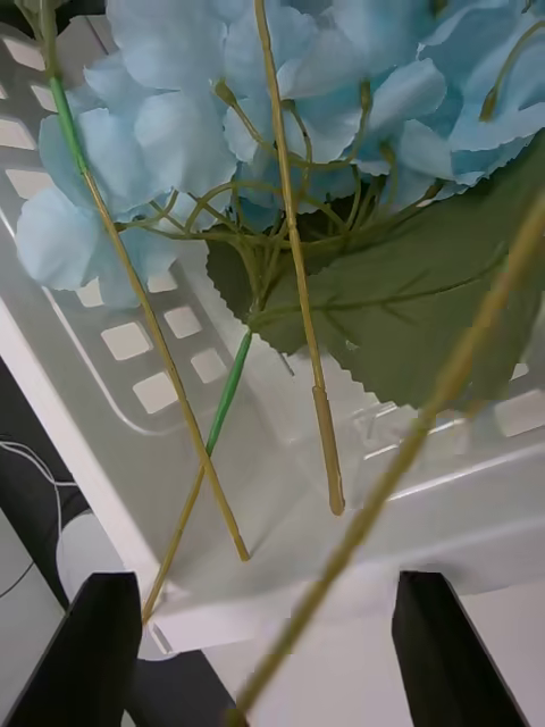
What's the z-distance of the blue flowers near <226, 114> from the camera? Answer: 0.135 m
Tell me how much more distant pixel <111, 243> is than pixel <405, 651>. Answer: 0.047 m
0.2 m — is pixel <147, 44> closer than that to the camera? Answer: yes
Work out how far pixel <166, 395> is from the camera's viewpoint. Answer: 0.196 m
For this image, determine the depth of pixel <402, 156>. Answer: 0.146 m
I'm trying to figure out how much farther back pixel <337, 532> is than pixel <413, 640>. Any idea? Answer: 0.039 m
